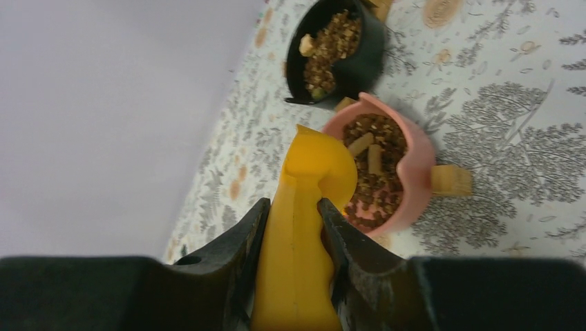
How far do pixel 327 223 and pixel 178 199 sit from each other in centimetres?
75.2

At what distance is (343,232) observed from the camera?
9.8 centimetres

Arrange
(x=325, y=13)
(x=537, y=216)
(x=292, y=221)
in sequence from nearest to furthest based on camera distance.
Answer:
(x=292, y=221) < (x=537, y=216) < (x=325, y=13)

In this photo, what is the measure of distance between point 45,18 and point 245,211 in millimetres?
432

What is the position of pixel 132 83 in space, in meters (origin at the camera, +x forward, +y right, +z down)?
(0.565, -0.311, -0.164)

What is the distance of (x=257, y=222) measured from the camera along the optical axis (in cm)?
10.9

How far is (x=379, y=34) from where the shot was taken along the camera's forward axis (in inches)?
12.02

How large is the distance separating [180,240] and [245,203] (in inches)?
13.25

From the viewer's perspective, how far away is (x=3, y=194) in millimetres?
581

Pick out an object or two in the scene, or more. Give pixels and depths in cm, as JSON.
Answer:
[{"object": "pink bowl", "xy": [451, 181], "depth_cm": 21.6}, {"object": "yellow scoop", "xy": [311, 186], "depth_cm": 14.7}]

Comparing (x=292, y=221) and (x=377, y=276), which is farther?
(x=292, y=221)

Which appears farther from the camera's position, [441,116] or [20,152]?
[20,152]

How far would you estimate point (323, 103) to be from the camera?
1.077 ft

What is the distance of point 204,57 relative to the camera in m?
0.598

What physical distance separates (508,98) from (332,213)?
8.03 inches

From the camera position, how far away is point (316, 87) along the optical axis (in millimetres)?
365

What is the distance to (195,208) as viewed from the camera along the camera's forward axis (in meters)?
0.705

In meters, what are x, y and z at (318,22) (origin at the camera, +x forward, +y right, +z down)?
(0.365, 0.028, -0.180)
